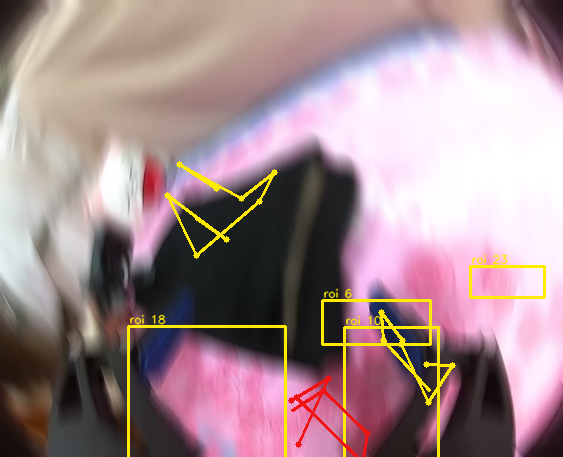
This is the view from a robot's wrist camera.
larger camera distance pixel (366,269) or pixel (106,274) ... pixel (106,274)
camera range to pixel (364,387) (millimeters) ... 109
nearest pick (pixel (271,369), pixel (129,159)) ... pixel (271,369)
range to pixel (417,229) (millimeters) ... 144
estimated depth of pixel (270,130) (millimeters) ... 425
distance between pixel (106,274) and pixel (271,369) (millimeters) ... 249
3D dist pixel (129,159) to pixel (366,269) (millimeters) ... 943
